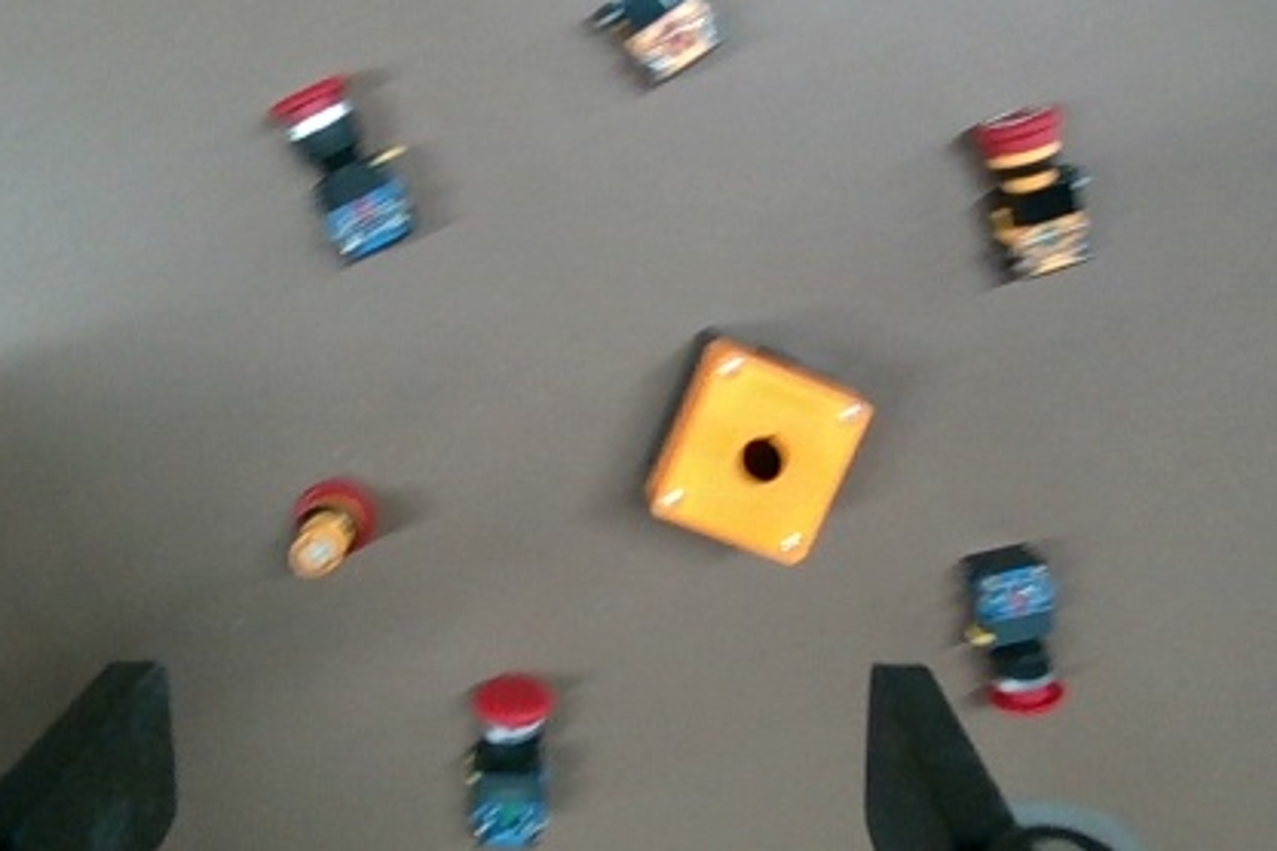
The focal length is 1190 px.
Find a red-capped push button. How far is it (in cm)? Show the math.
Pixel: (509, 757)
Endpoints: (506, 849), (511, 675)
Size in pixels = √((511 − 506)² + (849 − 675)²) = 174 px
Physical size ≈ 8.4 cm
Distance from the camera = focal length × physical size / size in pixels = 1190 × 8.4 / 174 = 57.4 cm
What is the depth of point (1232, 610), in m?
0.619
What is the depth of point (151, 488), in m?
0.570
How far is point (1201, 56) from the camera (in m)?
0.568
